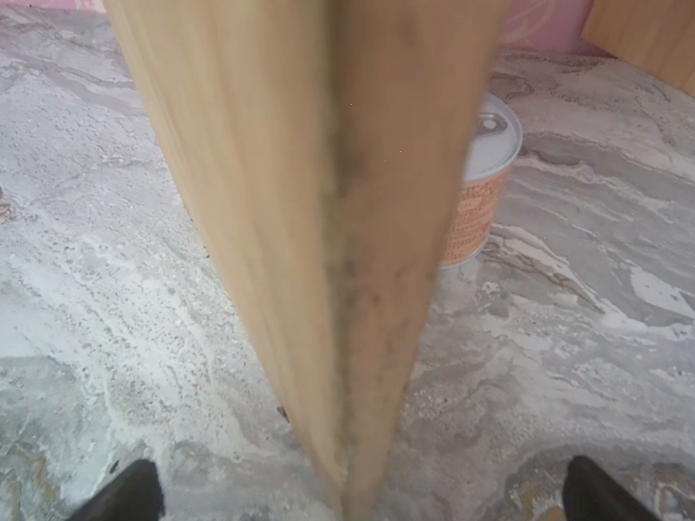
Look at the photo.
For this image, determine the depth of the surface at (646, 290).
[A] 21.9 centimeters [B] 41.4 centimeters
[A]

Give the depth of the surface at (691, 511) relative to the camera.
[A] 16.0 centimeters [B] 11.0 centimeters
[A]

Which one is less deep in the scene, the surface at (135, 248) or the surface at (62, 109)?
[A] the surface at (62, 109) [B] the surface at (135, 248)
[B]

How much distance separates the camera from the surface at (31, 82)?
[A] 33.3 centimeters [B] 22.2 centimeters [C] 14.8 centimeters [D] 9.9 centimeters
[A]

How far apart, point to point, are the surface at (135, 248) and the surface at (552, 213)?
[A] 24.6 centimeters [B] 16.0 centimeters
[A]

